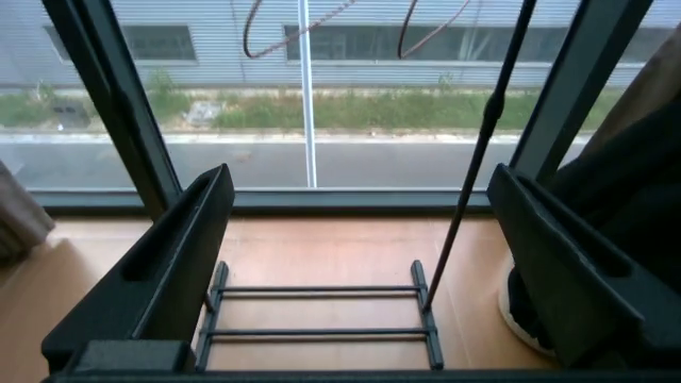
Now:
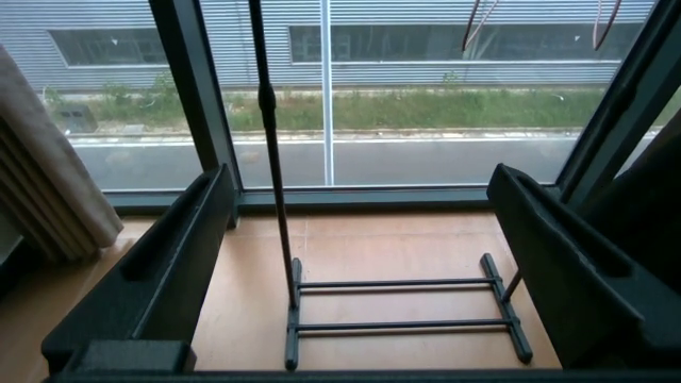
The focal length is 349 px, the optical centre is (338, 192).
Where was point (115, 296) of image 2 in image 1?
on the gripper
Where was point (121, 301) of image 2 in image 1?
on the gripper
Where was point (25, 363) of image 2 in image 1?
out of view
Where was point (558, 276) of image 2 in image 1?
on the gripper
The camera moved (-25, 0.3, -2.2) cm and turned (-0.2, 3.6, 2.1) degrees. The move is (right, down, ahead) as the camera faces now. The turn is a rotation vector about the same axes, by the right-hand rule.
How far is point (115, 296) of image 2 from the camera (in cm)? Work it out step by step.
Same point in image 1: it moves with the camera, so can't triangulate
Depth ≈ 13.2 cm
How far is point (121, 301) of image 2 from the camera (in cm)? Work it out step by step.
Same point in image 1: it moves with the camera, so can't triangulate
Depth ≈ 13.0 cm
